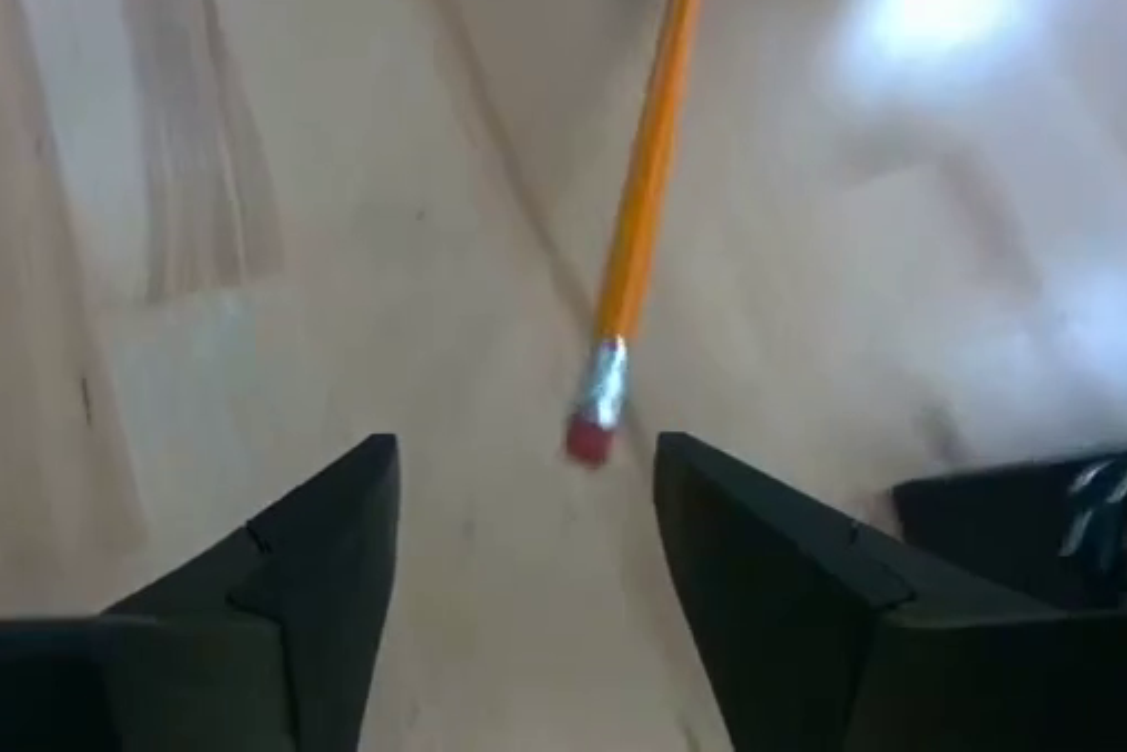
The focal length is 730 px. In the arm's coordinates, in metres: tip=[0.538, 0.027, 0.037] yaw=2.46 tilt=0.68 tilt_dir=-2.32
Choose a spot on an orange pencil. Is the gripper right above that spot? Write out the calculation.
Orange pencil: at (594, 421)
Where the gripper would land: (509, 510)
Error right in the image ≈ 0.019 m
Error up in the image ≈ 0.019 m
Image right, in the arm's axes = (cos(yaw), sin(yaw)) = (cos(2.46), sin(2.46)) = (-0.777, 0.630)
Image up, in the arm's axes = (-sin(yaw), cos(yaw)) = (-0.630, -0.777)
Move = error right · image right + error up · image up = 0.019 · (-0.777, 0.630) + 0.019 · (-0.630, -0.777) = (-0.027, -0.003) m
Goal = tip + move = (0.538, 0.027) + (-0.027, -0.003) = (0.511, 0.024) m
Length of the move = √((-0.027)² + (-0.003)²) = 0.027 m
Lined up (within 0.02 m)? 0.027 ≥ 0.02, so no
